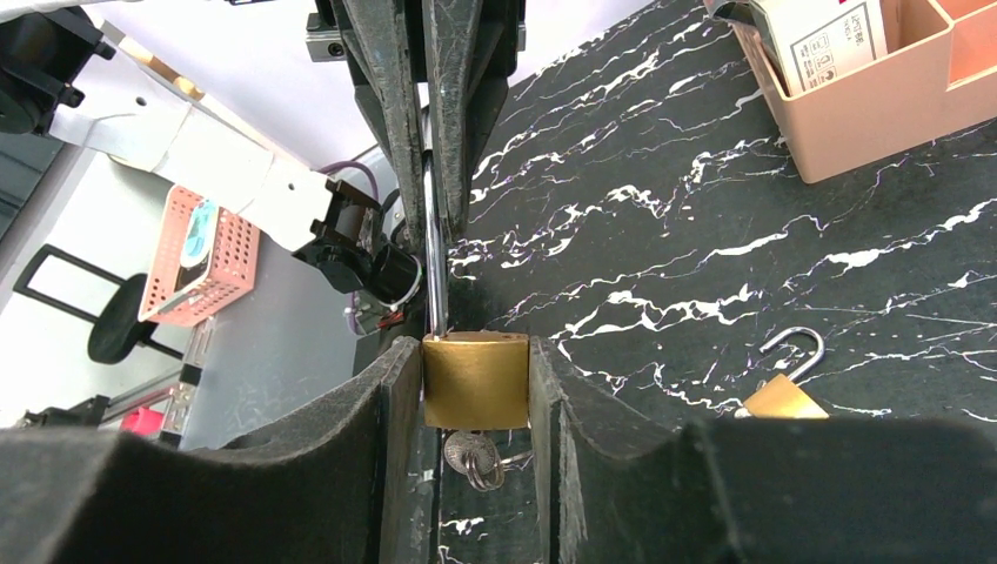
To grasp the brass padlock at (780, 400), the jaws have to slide right.
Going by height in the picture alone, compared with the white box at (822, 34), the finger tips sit lower.
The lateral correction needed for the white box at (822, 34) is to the right.
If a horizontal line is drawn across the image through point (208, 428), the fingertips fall above it.
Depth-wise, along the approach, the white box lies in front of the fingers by 0.219 metres.
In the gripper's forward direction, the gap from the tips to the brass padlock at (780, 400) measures 0.059 metres.
